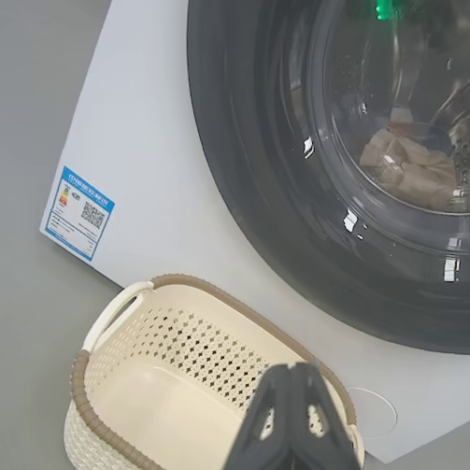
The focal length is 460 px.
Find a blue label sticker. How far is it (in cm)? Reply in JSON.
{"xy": [82, 208], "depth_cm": 52.9}
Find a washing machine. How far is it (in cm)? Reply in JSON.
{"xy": [298, 138], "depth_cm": 41.5}
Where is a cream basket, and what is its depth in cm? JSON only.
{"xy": [181, 348], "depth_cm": 56.5}
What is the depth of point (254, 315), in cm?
53.6
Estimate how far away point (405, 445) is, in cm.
63.3
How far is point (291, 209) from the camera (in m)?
0.429
